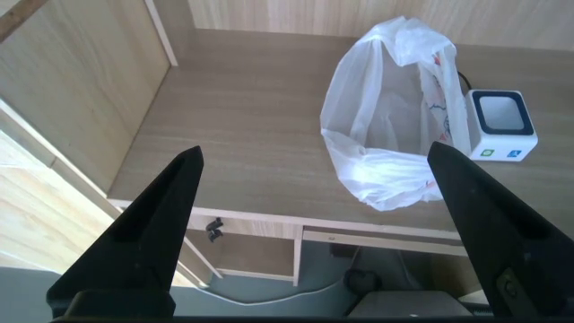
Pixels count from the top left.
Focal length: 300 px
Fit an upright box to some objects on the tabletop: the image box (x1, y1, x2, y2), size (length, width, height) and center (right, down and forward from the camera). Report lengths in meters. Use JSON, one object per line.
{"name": "white plastic bag", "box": [320, 17, 470, 211], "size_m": [0.335, 0.204, 0.133], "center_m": [0.167, -0.093, 0.491]}

